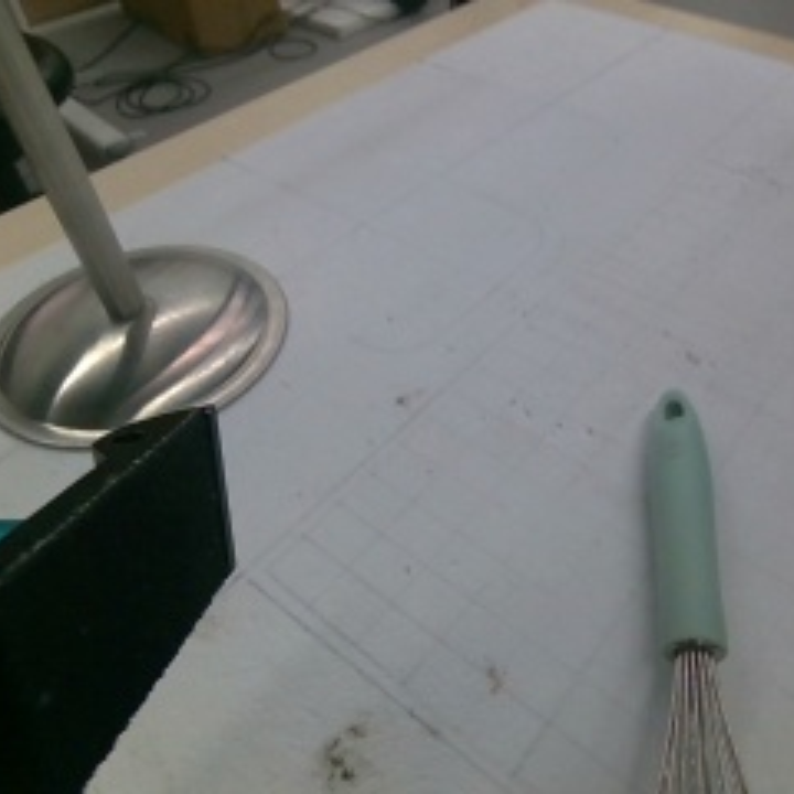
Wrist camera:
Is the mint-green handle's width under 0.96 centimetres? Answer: no
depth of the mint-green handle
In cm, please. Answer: around 29.4 centimetres
